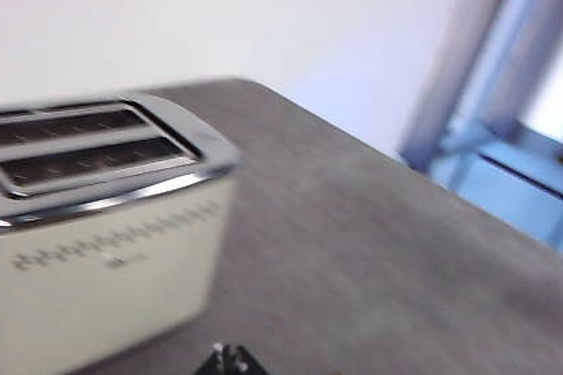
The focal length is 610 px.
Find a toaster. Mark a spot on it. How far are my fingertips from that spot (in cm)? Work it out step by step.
Where the fingertips would meet: pixel (230, 367), depth ≈ 13.3 cm
Toaster: pixel (57, 230), depth ≈ 38.9 cm
Forward = object depth - fingertip depth = 38.9 - 13.3 = 25.6 cm
Right of the fingertips ≈ -11.0 cm
Down from the fingertips ≈ -3.6 cm
Distance = √(forward² + right² + down²) = √(25.6² + (-11.0)² + (-3.6)²) = 28.1 cm
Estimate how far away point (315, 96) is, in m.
1.445
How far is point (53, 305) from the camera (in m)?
0.426
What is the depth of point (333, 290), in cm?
67.7
